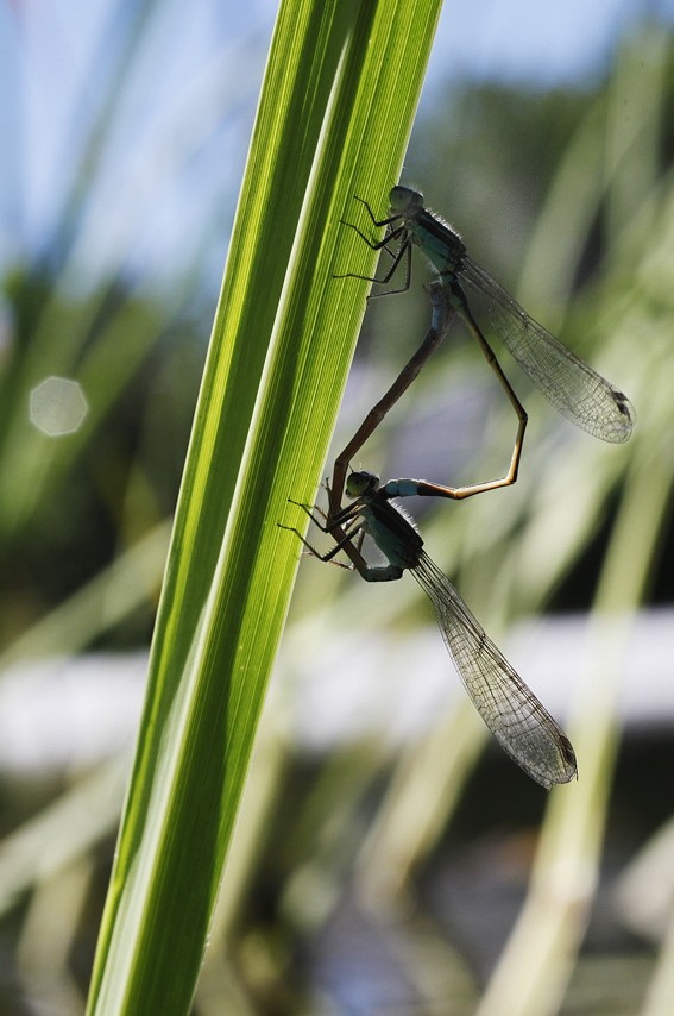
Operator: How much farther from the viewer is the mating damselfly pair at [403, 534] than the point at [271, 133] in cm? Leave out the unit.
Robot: 2.4
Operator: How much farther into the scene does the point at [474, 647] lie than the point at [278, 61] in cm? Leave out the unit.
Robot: 2.6
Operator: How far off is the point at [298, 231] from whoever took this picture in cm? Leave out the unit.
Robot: 3.0
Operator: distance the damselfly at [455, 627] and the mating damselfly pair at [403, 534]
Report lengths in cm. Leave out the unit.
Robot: 0.7
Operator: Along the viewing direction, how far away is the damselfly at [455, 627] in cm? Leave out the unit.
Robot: 5.5
